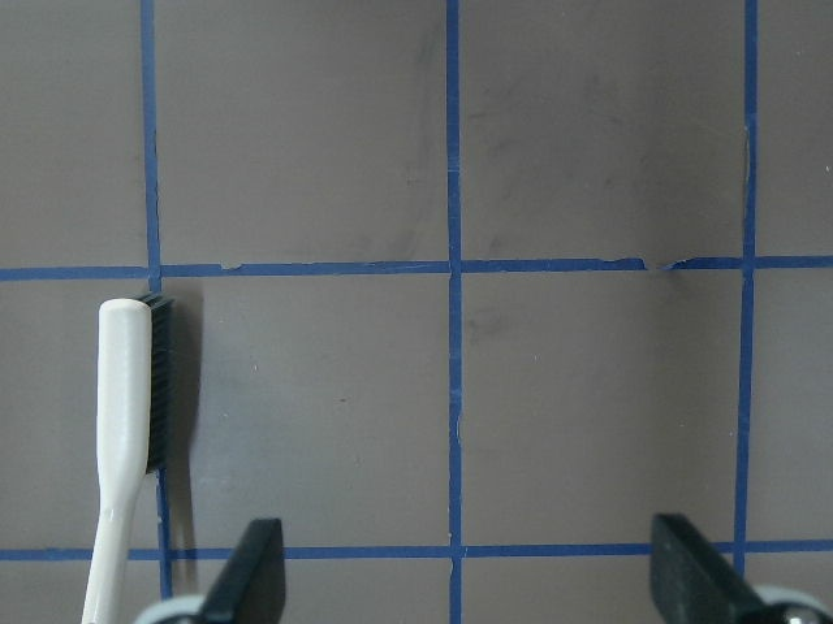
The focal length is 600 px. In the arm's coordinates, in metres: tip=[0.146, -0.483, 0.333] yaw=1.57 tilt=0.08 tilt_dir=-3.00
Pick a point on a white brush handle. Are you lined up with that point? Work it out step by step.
White brush handle: pixel (122, 421)
Where the gripper would land: (440, 378)
Error right in the picture ≈ -0.236 m
Error up in the picture ≈ -0.021 m
Picture right, in the arm's axes = (cos(yaw), sin(yaw)) = (cos(1.57), sin(1.57)) = (0.001, 1.000)
Picture up, in the arm's axes = (-sin(yaw), cos(yaw)) = (-1.000, 0.001)
Move = error right · picture right + error up · picture up = -0.236 · (0.001, 1.000) + (-0.021) · (-1.000, 0.001) = (0.021, -0.236) m
Goal = tip + move = (0.146, -0.483) + (0.021, -0.236) = (0.167, -0.719) m
Length of the move = √(0.021² + (-0.236)²) = 0.237 m
Lined up (within 0.02 m)? 0.237 ≥ 0.02, so no
